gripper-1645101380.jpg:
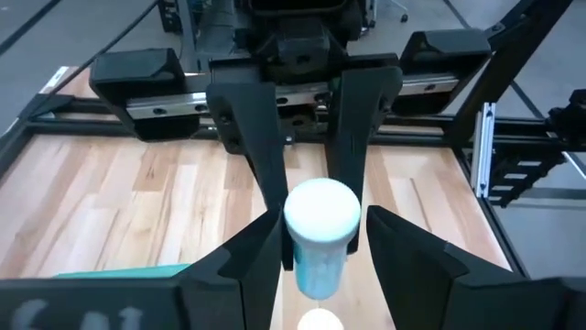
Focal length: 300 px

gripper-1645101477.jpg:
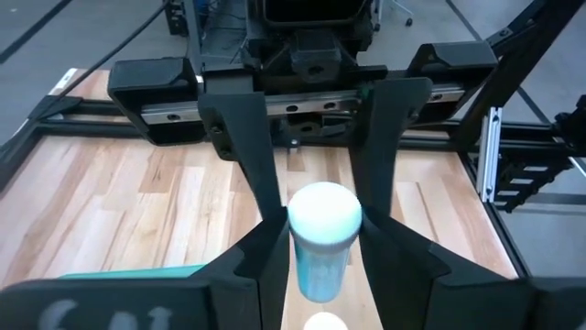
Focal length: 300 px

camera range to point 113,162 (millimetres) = 465
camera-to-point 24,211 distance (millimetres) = 399
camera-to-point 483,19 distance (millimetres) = 3052
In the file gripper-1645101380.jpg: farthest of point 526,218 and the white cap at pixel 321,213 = point 526,218
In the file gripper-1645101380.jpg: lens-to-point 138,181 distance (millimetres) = 442
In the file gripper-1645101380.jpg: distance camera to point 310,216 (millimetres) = 99
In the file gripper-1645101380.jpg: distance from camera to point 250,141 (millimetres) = 125
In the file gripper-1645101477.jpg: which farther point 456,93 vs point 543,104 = point 543,104
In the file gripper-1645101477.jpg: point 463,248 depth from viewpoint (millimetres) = 423
